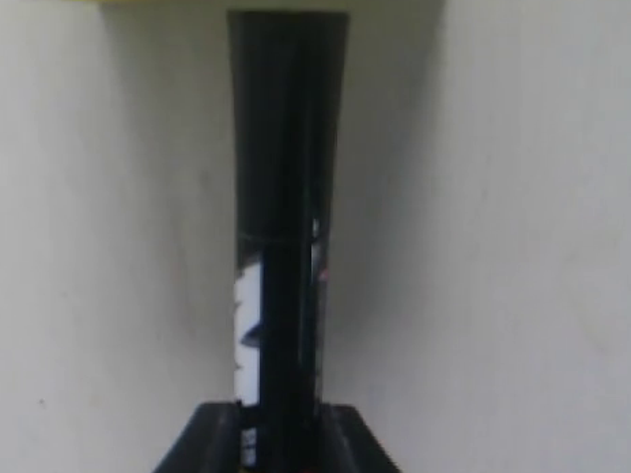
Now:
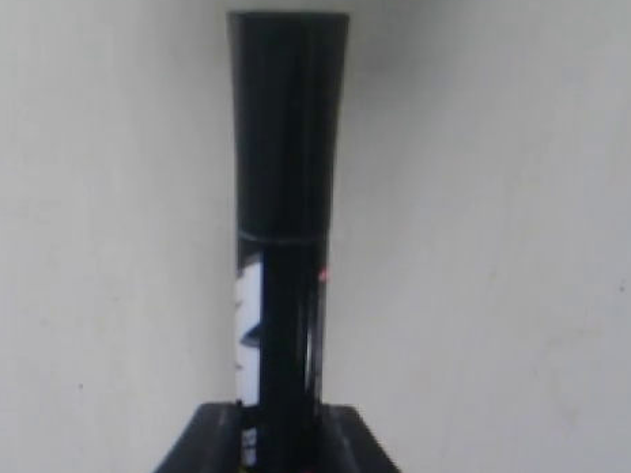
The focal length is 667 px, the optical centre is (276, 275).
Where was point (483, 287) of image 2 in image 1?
[481, 188]
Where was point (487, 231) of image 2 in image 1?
[474, 119]
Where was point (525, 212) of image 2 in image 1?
[514, 89]
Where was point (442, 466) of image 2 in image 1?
[470, 410]
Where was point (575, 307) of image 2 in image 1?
[591, 194]
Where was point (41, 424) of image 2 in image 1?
[8, 432]
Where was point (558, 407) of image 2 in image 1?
[591, 318]
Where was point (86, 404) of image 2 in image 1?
[54, 400]
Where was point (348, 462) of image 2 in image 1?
on the gripper
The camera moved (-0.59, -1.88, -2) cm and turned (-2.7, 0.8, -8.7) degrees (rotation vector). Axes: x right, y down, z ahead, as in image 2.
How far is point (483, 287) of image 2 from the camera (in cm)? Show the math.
In image 1: (481, 188)
Lens distortion: small
Without the rotation = (481, 188) rotated by (2.7, -0.8, 8.7) degrees = (485, 188)
Disparity in y = 188 - 287 = -99 px
Pixels from centre = 188 - 275 = -87 px
Depth = (focal length * move down - pixels from centre * move ahead) / disparity = (667 * (-1.88) - (-87) * (-2)) / (-99) = (-1253.96 - 174) / (-99) = -1427.96 / (-99) = 14.4 cm
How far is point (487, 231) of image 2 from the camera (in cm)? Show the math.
In image 1: (474, 119)
Lens distortion: small
Without the rotation = (474, 119) rotated by (2.7, -0.8, 8.7) degrees = (490, 118)
Disparity in y = 118 - 231 = -113 px
Pixels from centre = 118 - 275 = -157 px
Depth = (focal length * move down - pixels from centre * move ahead) / disparity = (667 * (-1.88) - (-157) * (-2)) / (-113) = (-1253.96 - 314) / (-113) = -1567.96 / (-113) = 13.9 cm
